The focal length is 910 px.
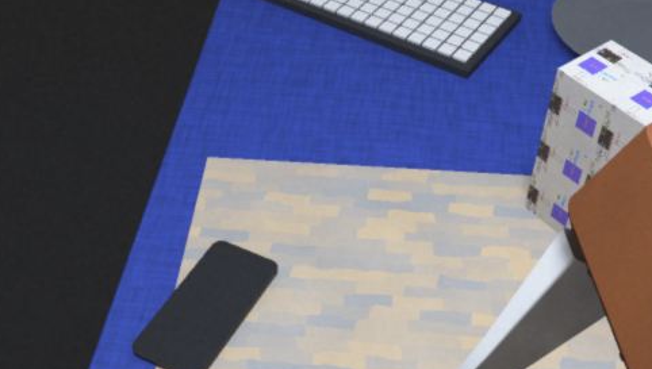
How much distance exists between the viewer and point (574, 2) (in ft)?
3.60

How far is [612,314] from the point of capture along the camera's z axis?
0.904ft

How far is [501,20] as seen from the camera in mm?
1062

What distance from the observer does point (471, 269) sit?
2.687 ft

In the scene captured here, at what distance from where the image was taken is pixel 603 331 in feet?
2.53

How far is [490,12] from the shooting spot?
3.520 feet

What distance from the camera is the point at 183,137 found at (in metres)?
0.94

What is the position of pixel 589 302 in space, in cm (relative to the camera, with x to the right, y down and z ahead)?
(9.3, 4.2, 32.5)

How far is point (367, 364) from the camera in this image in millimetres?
745

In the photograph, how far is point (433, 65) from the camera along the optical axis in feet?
3.37
